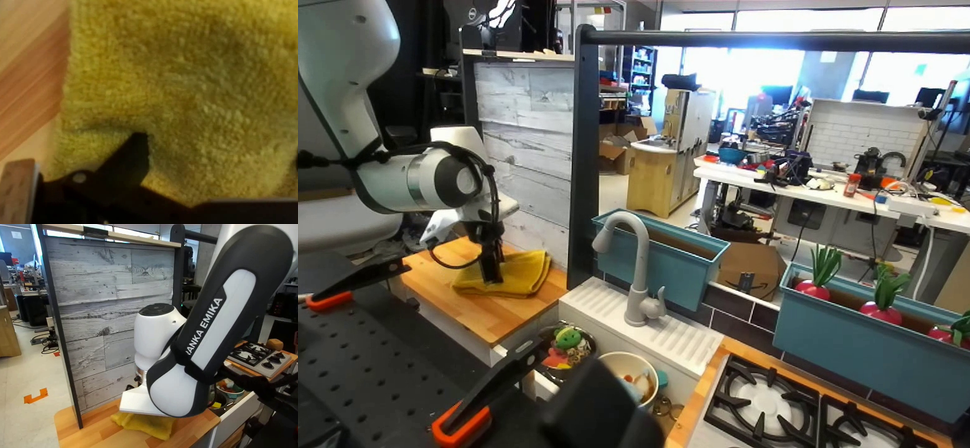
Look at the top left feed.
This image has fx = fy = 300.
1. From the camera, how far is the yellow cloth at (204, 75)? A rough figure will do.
Roughly 12 centimeters.
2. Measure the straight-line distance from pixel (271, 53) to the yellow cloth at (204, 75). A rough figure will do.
Roughly 3 centimeters.
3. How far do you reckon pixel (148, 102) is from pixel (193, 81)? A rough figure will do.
Roughly 2 centimeters.
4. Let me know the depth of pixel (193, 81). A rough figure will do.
Roughly 12 centimeters.
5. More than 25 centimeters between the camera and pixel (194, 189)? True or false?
False.
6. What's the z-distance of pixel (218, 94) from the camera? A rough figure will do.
Roughly 12 centimeters.
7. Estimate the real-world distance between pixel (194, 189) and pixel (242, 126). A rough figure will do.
Roughly 4 centimeters.
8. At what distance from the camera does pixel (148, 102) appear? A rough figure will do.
Roughly 13 centimeters.
